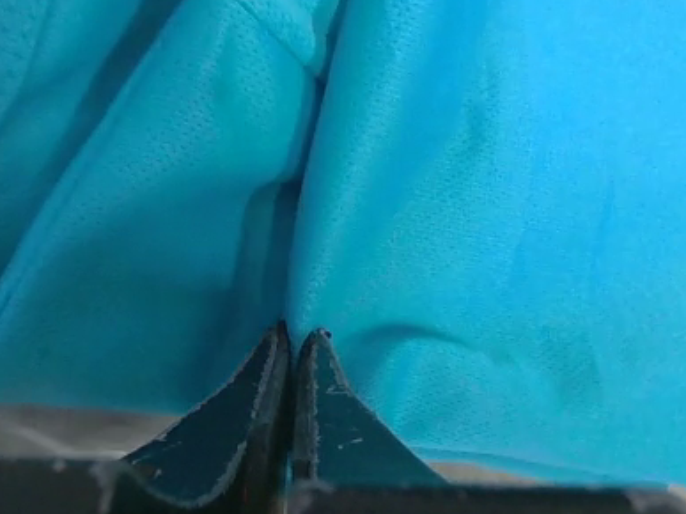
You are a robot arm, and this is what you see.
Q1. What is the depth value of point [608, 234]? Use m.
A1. Looks like 0.184 metres.

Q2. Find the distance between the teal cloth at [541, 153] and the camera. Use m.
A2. I'd say 0.172 metres.

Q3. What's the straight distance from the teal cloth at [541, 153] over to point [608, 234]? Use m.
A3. That's roughly 0.032 metres.

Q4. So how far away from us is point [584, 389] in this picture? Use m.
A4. About 0.184 metres from the camera.

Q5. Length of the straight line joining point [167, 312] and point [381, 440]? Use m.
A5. Roughly 0.064 metres.

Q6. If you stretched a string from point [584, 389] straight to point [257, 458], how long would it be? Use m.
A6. Straight line: 0.127 metres.

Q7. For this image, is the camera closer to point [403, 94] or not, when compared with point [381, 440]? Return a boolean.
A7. False

